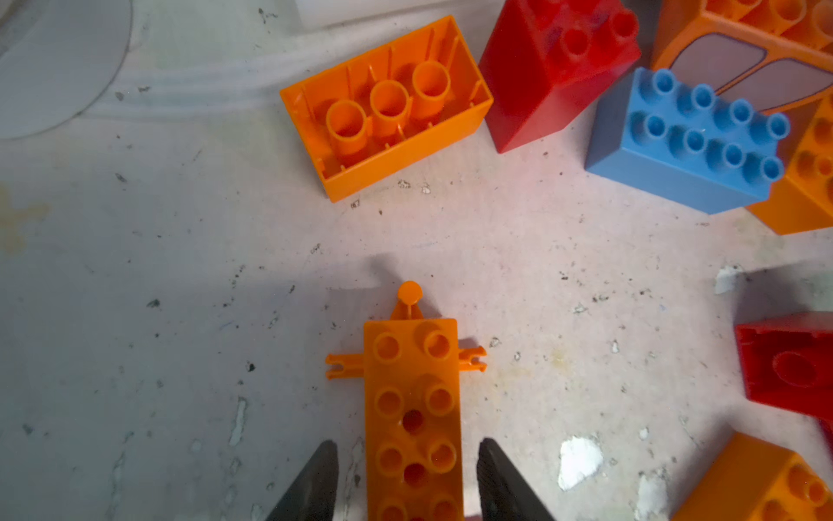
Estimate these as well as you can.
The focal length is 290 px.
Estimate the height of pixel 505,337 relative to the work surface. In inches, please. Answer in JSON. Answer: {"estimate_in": 0.0}
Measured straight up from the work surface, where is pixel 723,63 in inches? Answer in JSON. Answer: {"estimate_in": 1.1}
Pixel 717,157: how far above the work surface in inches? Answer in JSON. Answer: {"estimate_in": 0.9}
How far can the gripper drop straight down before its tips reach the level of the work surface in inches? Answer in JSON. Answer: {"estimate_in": 0.6}
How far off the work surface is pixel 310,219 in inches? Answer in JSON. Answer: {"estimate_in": 0.0}
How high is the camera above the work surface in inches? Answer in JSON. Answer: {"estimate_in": 4.5}
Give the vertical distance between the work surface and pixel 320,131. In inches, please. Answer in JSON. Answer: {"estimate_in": 0.6}
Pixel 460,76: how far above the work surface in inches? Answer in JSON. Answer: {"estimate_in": 0.7}
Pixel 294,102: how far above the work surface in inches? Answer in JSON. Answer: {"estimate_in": 0.8}
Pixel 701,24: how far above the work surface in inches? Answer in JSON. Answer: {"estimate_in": 1.4}
